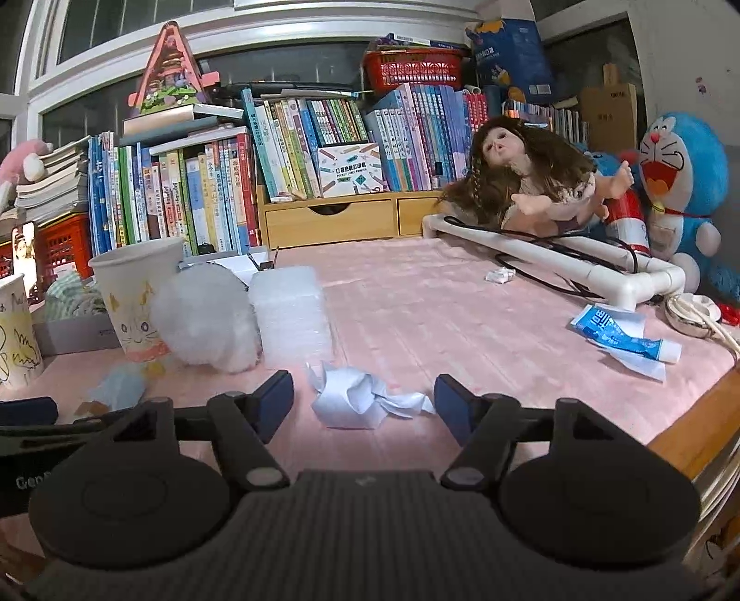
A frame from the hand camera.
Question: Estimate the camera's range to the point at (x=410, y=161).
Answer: Roughly 638 millimetres from the viewpoint.

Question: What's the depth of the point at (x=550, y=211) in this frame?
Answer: Somewhere near 336 millimetres.

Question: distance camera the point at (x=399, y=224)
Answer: The camera is 645 millimetres from the point at (x=399, y=224).

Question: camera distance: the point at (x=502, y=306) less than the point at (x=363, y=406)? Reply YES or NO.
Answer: NO

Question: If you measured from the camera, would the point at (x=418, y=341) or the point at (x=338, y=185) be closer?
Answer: The point at (x=418, y=341) is in front.

